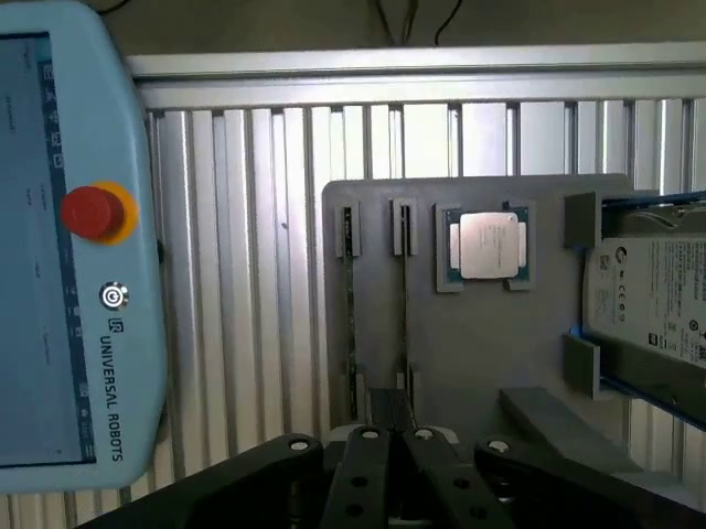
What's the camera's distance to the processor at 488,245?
27.7 cm
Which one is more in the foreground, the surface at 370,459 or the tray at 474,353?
the surface at 370,459
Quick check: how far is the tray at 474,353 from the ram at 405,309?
5.7 cm
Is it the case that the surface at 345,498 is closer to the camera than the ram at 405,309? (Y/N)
Y
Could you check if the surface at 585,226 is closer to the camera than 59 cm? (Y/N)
Y
